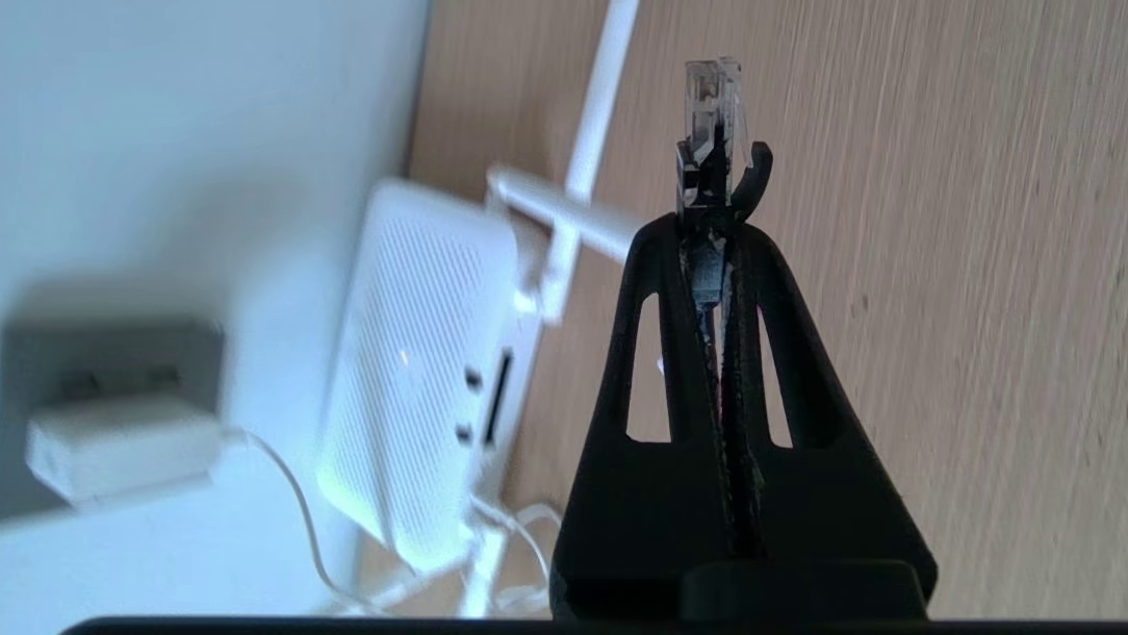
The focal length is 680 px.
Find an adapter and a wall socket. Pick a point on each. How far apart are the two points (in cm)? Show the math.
Adapter: at (116, 453), depth ≈ 29.4 cm
Wall socket: at (37, 365), depth ≈ 29.7 cm
Difference in the image plane ≈ 5.3 cm
Depth difference = 29.7 - 29.4 = 0.3 cm
Distance = sqrt(difference in the image plane^2 + depth difference^2) = sqrt(5.3^2 + 0.3^2) = 5.3 cm
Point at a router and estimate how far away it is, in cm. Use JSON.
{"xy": [419, 407], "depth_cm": 37.8}
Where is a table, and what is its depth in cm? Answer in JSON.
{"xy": [1018, 251], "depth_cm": 26.2}
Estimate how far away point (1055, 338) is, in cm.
25.6
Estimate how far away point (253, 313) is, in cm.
37.8
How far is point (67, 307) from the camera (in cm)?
30.6
